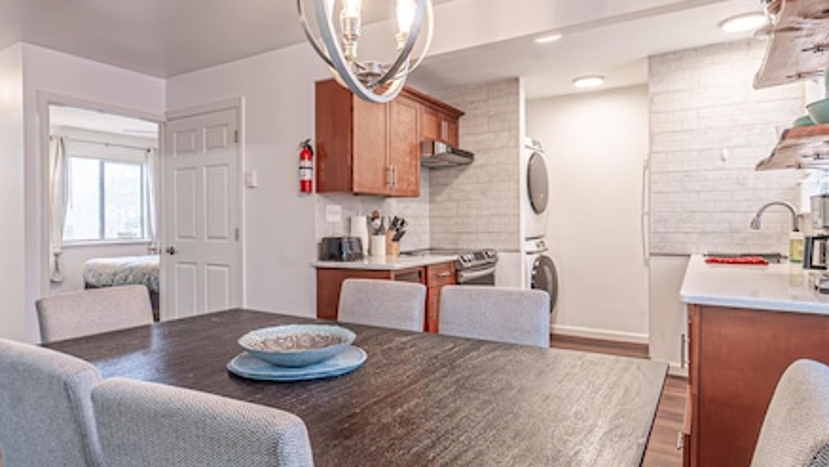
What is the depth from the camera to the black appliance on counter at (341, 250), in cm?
360.0
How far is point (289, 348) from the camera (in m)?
1.609
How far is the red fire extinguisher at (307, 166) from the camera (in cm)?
358.0
